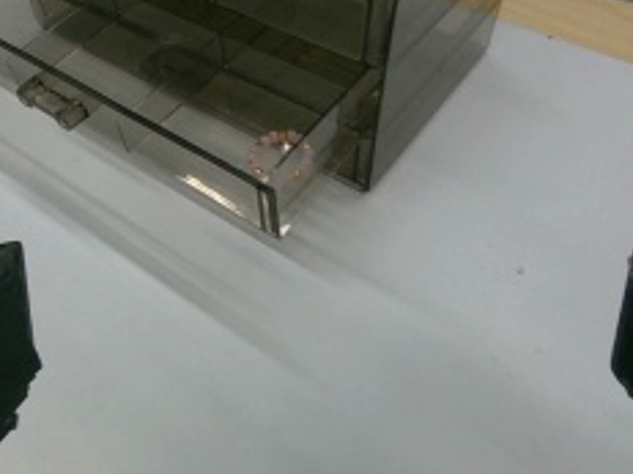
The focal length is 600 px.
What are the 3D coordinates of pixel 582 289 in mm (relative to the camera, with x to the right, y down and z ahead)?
(107, 21, 251)

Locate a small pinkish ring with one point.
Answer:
(278, 152)

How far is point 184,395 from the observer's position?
8.62 inches

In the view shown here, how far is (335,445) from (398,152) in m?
0.139

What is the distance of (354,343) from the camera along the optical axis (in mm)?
234

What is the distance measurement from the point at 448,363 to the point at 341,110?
0.103 metres

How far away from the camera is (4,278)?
7.5cm

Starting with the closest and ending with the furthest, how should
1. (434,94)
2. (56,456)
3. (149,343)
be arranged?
(56,456) < (149,343) < (434,94)

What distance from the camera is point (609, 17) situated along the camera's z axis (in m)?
0.402

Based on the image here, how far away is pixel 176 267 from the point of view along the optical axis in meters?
0.253

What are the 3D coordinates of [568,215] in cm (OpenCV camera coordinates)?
(11.1, -1.0, 27.4)

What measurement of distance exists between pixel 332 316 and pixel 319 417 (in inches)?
1.64

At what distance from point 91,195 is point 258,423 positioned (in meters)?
0.137

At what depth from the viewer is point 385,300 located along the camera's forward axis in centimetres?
24.6

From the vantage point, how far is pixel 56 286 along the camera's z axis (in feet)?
0.807

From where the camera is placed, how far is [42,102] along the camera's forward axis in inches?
9.47

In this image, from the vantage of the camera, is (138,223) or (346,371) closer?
(346,371)

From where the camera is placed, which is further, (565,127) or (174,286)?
(565,127)
